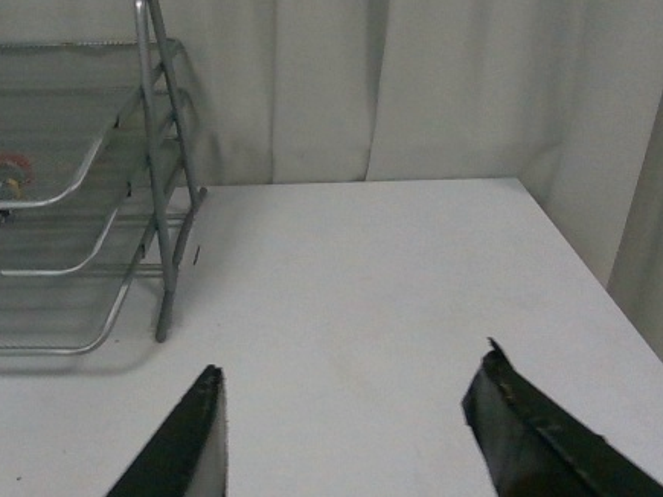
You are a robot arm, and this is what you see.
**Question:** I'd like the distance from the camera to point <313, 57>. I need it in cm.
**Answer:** Point <313, 57> sits about 65.3 centimeters away.

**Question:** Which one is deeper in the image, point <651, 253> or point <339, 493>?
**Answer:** point <651, 253>

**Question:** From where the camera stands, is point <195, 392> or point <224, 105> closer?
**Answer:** The closer one is point <195, 392>.

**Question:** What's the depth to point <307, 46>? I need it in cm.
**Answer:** The camera is 64.6 centimeters from point <307, 46>.

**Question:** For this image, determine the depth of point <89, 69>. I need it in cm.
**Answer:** It's 62.9 centimeters away.

